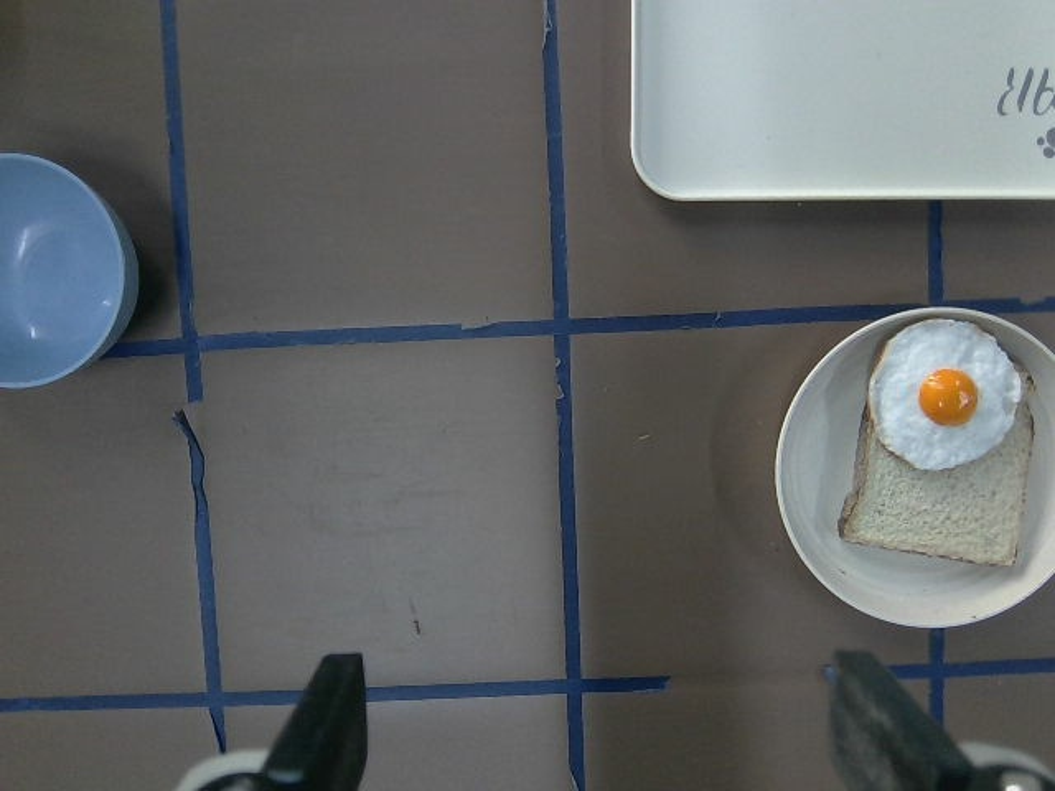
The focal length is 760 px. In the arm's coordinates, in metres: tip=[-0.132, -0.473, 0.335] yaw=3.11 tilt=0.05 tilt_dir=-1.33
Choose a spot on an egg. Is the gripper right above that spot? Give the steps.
Egg: pixel (943, 386)
Spot straight below the gripper: (558, 455)
Offset right in the picture ≈ 0.231 m
Offset up in the picture ≈ 0.045 m
Picture right, in the arm's axes = (cos(yaw), sin(yaw)) = (cos(3.11), sin(3.11)) = (-1.000, 0.032)
Picture up, in the arm's axes = (-sin(yaw), cos(yaw)) = (-0.032, -1.000)
Move = offset right * picture right + offset up * picture up = 0.231 * (-1.000, 0.032) + 0.045 * (-0.032, -1.000) = (-0.232, -0.038) m
Target = tip + move = (-0.132, -0.473) + (-0.232, -0.038) = (-0.364, -0.511) m
Length of the move = sqrt((-0.232)^2 + (-0.038)^2) = 0.235 m
Lined up (within 0.02 m)? 0.235 >= 0.02, so no
